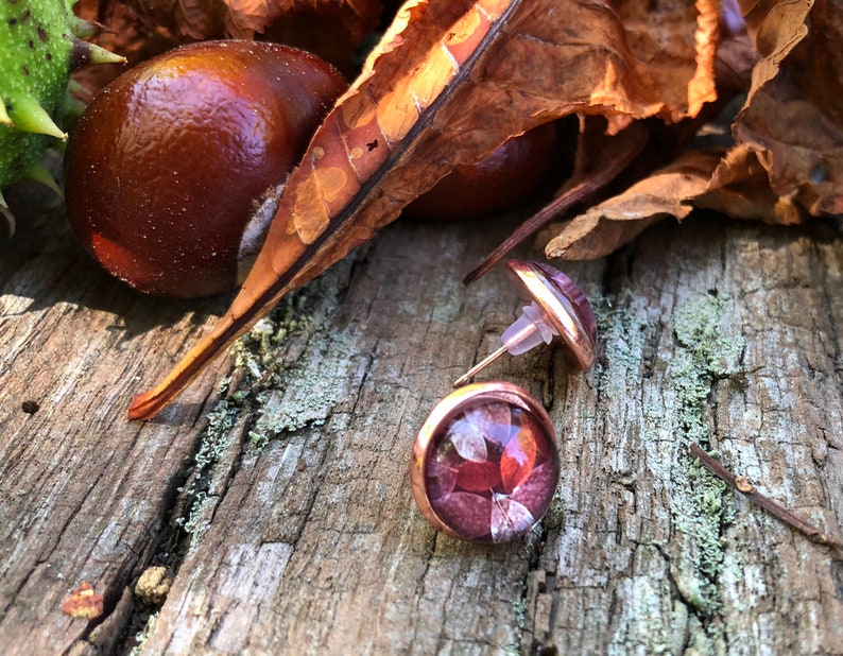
(1) In the real world, how wide is the horse chestnut at (x=190, y=159)? Roughly is fine. Say it as you would aloud.
Solution: three centimetres
(2) How far back from the lens is the horse chestnut at (x=190, y=159)? Roughly is fine. Say it as you would aloud.
Solution: thirteen centimetres
